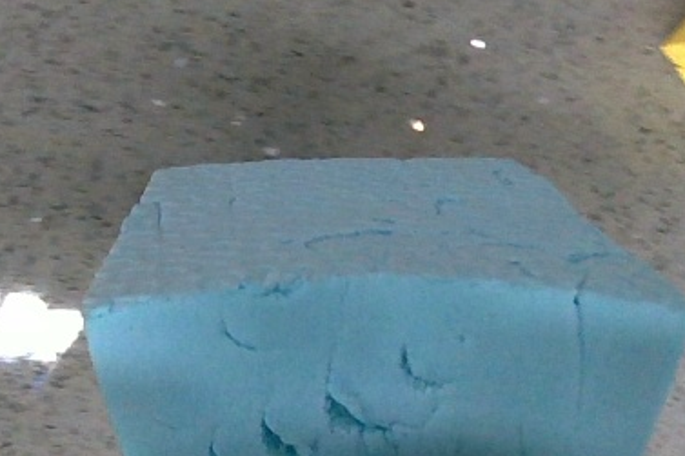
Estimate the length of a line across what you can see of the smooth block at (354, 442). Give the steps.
Real span ≈ 5.2 cm
Opposite edges: (120, 442), (645, 442)
Span in pixels = 645 − 120 = 525 px
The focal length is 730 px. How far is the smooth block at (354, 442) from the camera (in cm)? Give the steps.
Depth = focal length × real span ÷ span in pixels = 730 × 5.2 ÷ 525 = 7.2 cm
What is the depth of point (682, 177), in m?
0.246
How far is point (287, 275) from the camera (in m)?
0.068
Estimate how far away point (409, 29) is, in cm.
22.2
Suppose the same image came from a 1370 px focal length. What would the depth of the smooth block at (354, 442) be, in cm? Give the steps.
Depth = focal length × real span ÷ span in pixels = 1370 × 5.2 ÷ 525 = 13.6 cm
